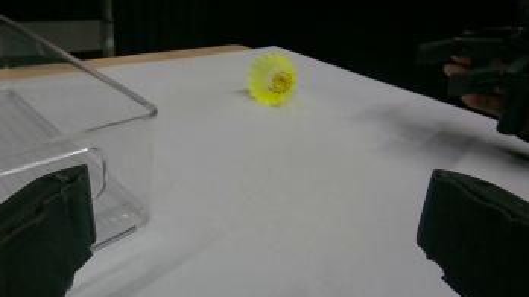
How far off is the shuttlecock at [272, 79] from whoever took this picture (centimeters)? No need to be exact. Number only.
42
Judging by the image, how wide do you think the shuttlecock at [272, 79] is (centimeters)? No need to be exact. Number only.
6
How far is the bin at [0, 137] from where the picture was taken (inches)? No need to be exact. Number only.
10
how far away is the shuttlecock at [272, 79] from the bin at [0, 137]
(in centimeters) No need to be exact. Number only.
30
